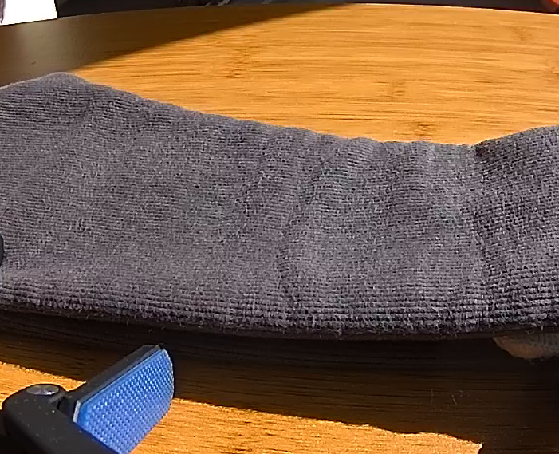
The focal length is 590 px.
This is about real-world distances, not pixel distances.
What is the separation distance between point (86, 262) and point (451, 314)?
0.112 m

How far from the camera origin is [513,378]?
14.8cm

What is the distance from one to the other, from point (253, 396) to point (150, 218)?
75 millimetres

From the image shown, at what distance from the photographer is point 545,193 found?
16.3cm

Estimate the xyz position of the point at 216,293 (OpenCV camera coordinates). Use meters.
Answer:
(-0.017, 0.018, 0.162)

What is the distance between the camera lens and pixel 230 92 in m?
0.291

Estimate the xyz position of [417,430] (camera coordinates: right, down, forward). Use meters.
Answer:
(0.033, 0.051, 0.141)

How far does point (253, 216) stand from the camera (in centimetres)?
19.0

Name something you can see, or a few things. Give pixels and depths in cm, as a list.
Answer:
- garment (233, 214): 19.3 cm

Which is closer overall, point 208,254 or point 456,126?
point 208,254

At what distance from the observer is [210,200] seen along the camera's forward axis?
0.657 ft

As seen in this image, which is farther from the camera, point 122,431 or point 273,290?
point 273,290

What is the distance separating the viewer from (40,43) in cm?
38.1

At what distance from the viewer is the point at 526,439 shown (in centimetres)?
13.4

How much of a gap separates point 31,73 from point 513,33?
0.297m

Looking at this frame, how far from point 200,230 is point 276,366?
0.052 metres

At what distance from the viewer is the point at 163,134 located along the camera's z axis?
0.759 ft
